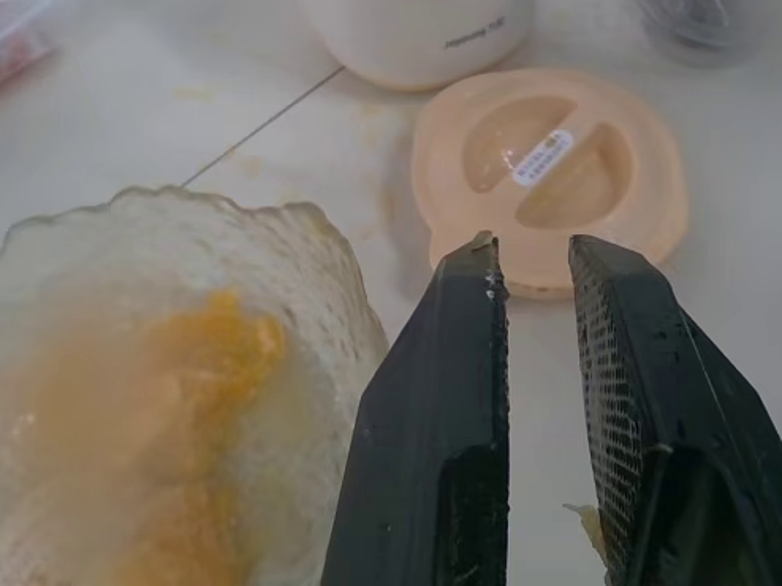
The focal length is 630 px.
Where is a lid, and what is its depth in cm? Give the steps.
Location: (537, 157)
Edge pixels: (416, 198), (679, 167)
Size in the image = √((679 - 416)² + (198 - 167)²) = 265 px
True size ≈ 12.3 cm
Distance = focal length × true size / size in the image = 630 × 12.3 / 265 = 29.2 cm
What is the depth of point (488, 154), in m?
0.302
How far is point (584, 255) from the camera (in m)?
0.089
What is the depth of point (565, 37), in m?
0.370
